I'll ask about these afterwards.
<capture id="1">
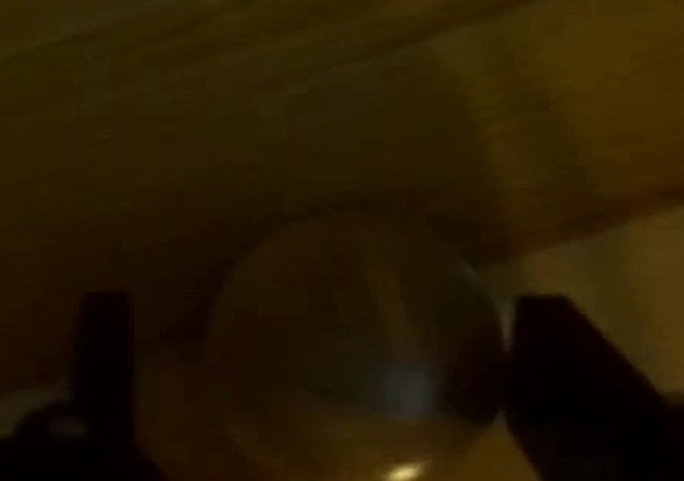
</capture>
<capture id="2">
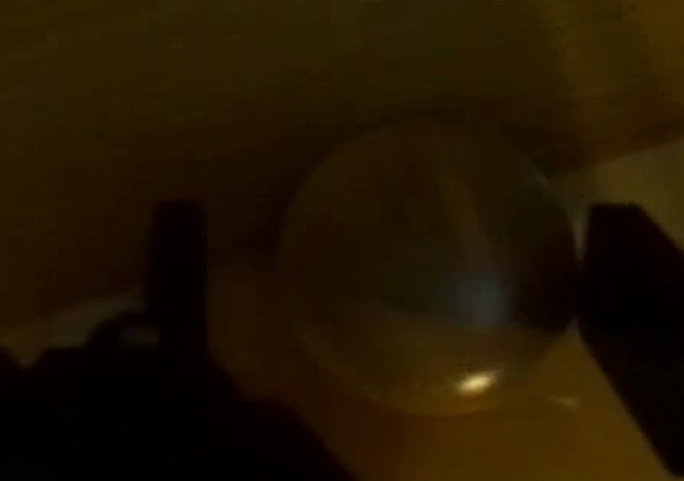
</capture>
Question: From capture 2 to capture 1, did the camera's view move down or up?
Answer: up

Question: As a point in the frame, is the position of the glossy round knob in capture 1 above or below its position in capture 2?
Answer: below

